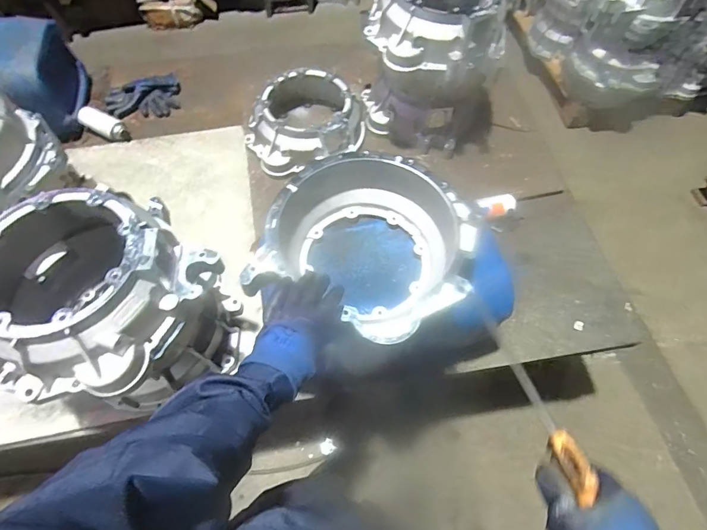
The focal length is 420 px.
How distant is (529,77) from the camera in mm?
1928

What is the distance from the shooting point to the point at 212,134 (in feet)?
3.98

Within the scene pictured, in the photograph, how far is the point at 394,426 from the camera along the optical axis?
4.115 ft

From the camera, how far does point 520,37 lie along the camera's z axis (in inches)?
75.07

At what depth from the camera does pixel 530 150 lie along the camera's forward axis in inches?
46.43

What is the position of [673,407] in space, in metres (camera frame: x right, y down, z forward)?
(0.989, 0.441, 1.288)

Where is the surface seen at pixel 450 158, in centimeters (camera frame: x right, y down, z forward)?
(26.9, -29.5, 115.7)

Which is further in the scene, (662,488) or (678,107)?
(678,107)

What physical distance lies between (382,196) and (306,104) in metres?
0.60

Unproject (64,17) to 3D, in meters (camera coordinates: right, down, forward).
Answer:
(-1.193, -1.022, 1.726)

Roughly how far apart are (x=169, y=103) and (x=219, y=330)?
77.4 cm

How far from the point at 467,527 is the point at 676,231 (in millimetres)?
1357

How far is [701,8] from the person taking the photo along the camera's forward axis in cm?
141.9

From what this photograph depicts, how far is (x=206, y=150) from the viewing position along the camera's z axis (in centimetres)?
118.6

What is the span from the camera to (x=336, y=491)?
3.991 feet

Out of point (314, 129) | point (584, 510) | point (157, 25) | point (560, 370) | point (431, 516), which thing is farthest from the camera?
point (157, 25)

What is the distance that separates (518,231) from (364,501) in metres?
0.87

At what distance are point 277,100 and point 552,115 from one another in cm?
138.1

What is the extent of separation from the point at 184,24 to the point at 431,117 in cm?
153.9

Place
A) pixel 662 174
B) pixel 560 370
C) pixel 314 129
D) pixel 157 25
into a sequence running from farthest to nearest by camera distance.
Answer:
pixel 157 25 > pixel 662 174 > pixel 560 370 > pixel 314 129

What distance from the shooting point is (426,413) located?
4.087ft

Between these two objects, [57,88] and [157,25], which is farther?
[157,25]

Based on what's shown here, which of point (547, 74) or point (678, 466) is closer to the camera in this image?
point (678, 466)
